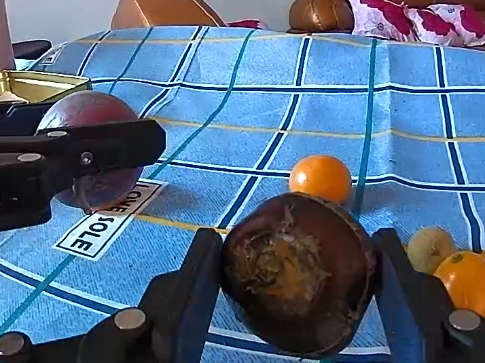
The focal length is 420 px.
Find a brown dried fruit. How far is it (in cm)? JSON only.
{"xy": [298, 285], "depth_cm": 9.5}
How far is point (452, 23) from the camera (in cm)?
269.9
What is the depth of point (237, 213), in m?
0.265
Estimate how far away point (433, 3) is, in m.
2.929
